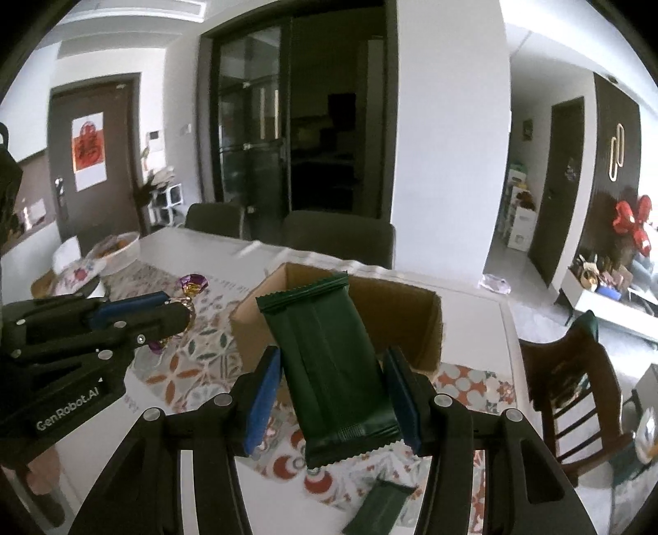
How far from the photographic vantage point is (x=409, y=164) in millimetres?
1178

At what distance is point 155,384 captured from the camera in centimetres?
33.3

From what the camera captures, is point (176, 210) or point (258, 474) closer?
point (258, 474)

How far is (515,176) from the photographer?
2.834 metres

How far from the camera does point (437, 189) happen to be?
1.186m

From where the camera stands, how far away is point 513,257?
8.562 ft

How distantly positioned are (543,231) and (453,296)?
2.884 m

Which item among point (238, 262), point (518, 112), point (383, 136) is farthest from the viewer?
point (518, 112)

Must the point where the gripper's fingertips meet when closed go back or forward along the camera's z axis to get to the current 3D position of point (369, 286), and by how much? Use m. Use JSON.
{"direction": "forward", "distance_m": 0.220}

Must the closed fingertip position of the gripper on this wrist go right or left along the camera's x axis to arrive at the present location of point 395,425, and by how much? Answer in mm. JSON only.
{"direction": "right", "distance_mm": 27}

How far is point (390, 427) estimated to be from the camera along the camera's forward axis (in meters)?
0.097

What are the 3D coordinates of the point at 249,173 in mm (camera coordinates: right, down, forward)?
(-637, -837, 1724)

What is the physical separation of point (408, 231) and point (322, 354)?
1.363m

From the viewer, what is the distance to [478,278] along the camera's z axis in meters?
1.331

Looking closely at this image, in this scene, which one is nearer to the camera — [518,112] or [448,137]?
[448,137]

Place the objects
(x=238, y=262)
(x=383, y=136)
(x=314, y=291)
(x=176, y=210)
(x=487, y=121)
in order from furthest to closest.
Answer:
(x=176, y=210), (x=383, y=136), (x=487, y=121), (x=238, y=262), (x=314, y=291)

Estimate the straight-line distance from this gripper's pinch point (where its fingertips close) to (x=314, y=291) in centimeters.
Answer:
3.4

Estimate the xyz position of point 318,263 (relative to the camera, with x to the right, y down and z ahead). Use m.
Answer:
(-0.039, -0.057, 0.710)

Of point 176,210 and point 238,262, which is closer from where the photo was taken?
point 238,262

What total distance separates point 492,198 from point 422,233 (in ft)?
1.488

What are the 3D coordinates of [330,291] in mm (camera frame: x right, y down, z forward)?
(-1, 4, 133)

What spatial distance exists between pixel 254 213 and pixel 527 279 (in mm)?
2773

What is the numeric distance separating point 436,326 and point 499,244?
3526 millimetres

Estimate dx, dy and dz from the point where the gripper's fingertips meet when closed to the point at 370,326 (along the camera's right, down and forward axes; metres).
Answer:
(0.056, 0.030, 0.251)

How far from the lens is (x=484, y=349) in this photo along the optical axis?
1.376 feet

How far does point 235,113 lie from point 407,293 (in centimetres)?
194.1

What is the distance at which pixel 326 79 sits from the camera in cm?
124.0
